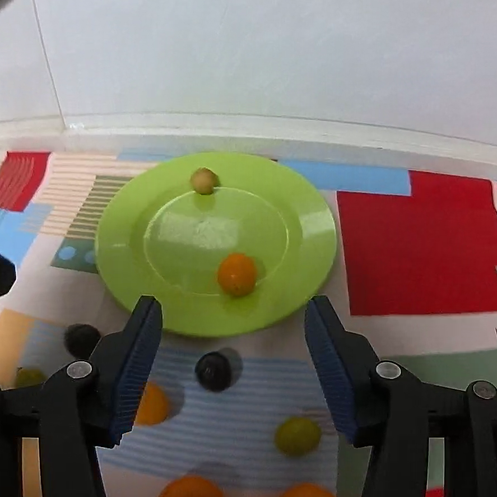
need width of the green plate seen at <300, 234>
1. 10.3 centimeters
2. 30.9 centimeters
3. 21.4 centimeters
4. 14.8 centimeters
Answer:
3
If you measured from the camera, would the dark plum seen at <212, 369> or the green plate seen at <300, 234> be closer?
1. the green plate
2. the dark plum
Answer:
2
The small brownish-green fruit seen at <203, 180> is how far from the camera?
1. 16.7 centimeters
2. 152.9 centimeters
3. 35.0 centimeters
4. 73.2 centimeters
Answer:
3
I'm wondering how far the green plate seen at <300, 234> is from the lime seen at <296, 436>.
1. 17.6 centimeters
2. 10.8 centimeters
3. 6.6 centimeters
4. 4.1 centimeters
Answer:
1
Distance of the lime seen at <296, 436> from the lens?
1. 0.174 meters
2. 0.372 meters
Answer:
1
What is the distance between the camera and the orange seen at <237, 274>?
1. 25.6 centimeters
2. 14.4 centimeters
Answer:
1
